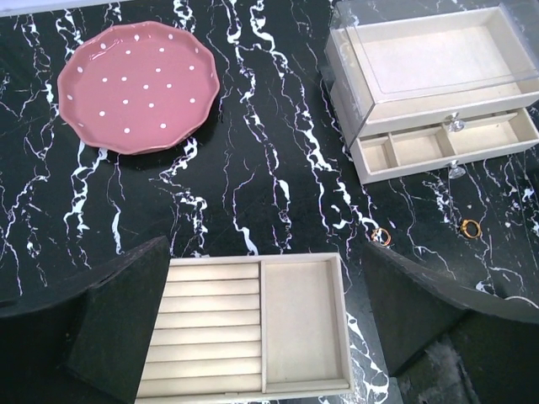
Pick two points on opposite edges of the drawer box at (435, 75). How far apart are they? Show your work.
Actual span ≈ 12.3 cm
Edges: (422, 17), (445, 119)
Span in pixels = √((445 − 422)² + (119 − 17)²) = 105 px
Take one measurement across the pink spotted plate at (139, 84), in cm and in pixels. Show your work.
Actual span ≈ 19.3 cm
Edges: (59, 98), (217, 77)
Span in pixels = √((217 − 59)² + (98 − 77)²) = 159 px
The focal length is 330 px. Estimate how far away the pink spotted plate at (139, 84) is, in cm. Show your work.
Distance = focal length × actual span / span in pixels = 330 × 19.3 / 159 = 40.1 cm
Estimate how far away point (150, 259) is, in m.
0.124
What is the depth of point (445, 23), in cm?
39.4
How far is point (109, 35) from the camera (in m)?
0.430
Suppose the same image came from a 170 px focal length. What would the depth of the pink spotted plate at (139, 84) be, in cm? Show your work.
Distance = focal length × actual span / span in pixels = 170 × 19.3 / 159 = 20.6 cm
